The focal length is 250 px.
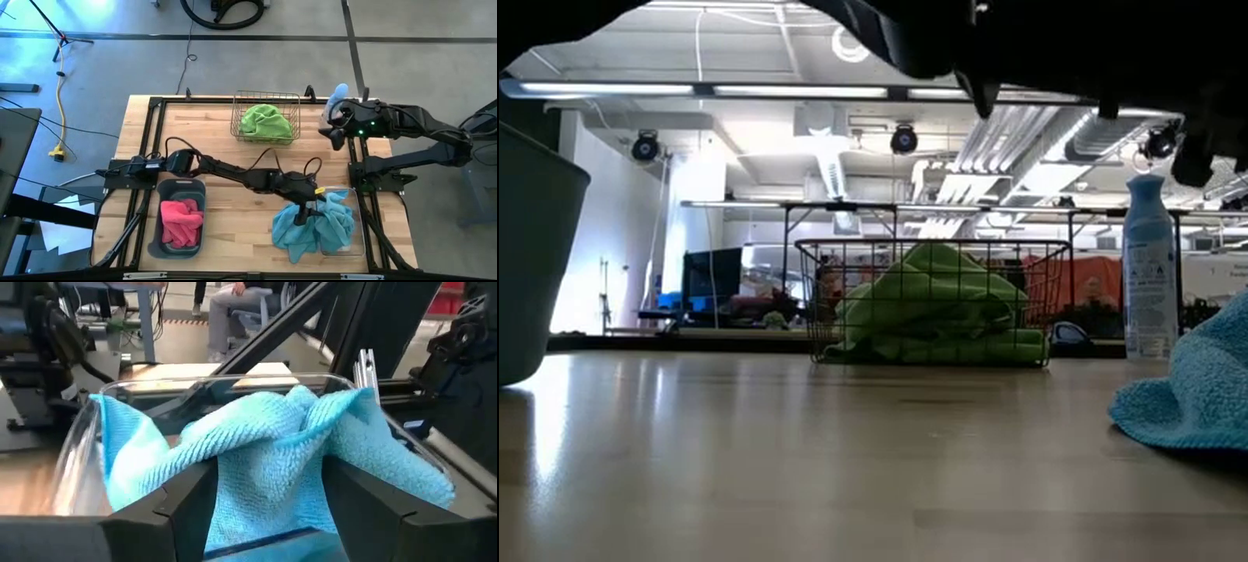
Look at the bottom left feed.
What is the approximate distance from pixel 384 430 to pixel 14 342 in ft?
0.905

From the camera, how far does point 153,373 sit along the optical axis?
16.19 inches

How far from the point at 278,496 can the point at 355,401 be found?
4.8cm

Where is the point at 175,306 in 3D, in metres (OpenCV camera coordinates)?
(-0.763, -1.219, 2.575)

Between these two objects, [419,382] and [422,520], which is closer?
[422,520]

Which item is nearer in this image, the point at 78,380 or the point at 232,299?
the point at 78,380

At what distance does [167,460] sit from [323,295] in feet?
0.814

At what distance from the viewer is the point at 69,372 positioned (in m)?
0.255

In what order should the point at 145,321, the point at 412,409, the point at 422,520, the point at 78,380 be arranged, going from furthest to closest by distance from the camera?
1. the point at 145,321
2. the point at 412,409
3. the point at 78,380
4. the point at 422,520

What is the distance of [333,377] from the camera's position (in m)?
0.277

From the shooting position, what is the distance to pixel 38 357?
8.62 inches

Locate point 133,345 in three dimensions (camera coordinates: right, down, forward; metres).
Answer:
(-0.931, -0.631, 2.005)

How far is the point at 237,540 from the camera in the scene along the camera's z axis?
0.366 feet

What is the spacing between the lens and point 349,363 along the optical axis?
0.329m

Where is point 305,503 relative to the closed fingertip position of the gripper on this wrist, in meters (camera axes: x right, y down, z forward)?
(0.014, 0.015, 0.000)

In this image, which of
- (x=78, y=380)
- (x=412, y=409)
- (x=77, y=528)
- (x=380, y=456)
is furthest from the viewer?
(x=412, y=409)

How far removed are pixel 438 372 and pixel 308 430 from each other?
0.489 m

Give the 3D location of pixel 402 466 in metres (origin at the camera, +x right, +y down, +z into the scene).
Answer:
(0.060, 0.016, 0.099)

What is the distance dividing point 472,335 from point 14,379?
1.911ft

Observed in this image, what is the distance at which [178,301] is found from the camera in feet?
8.390

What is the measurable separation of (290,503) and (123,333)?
2.317 meters

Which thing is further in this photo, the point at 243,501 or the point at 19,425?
the point at 19,425

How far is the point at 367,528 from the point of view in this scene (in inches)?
2.90

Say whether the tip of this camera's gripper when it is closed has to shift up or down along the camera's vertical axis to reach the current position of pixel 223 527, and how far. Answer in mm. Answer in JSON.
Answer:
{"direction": "down", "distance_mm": 27}

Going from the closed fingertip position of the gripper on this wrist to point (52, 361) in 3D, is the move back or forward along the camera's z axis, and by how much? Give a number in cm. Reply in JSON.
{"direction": "forward", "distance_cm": 12.4}

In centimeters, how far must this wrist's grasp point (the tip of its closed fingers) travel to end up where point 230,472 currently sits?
1.9

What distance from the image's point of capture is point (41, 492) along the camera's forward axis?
0.228 metres
